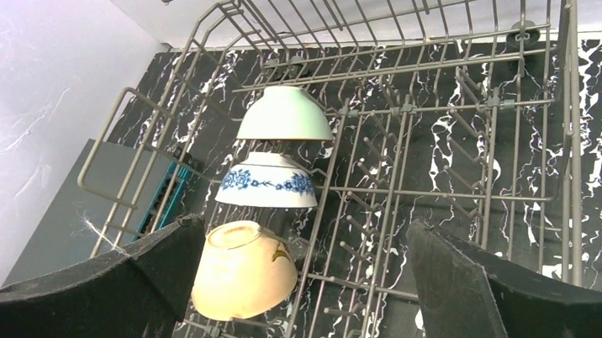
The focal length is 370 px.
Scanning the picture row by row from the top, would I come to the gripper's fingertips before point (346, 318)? yep
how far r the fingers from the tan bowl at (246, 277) about 22.4 centimetres
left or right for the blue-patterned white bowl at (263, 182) left
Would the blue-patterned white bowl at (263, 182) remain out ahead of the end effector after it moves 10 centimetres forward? yep
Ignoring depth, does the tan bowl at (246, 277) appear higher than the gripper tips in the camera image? nope
